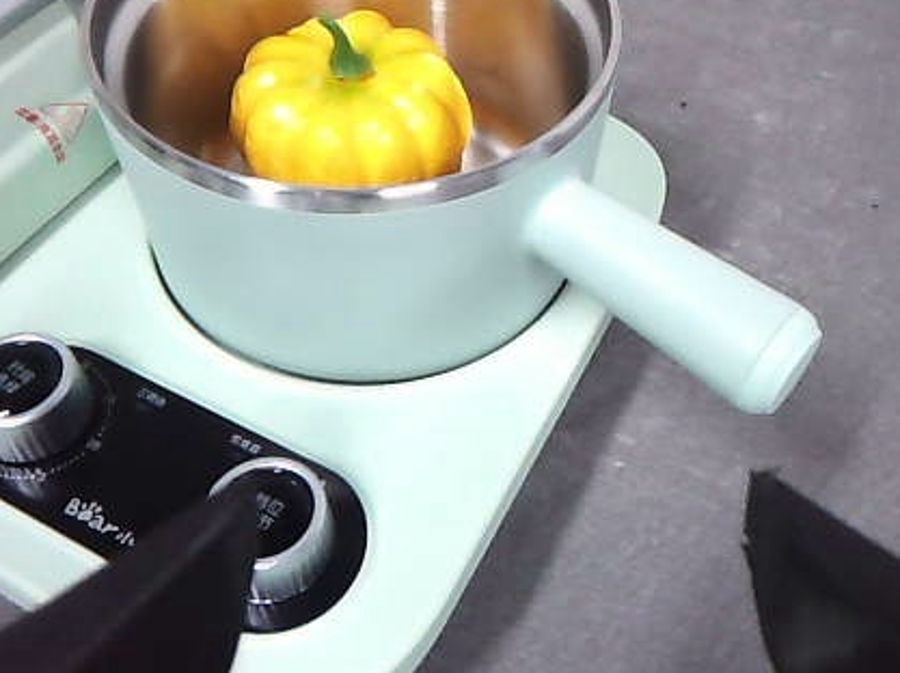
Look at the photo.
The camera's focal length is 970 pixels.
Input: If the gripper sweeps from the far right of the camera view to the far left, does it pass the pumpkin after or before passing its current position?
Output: after
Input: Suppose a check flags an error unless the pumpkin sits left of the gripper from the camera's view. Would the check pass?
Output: yes
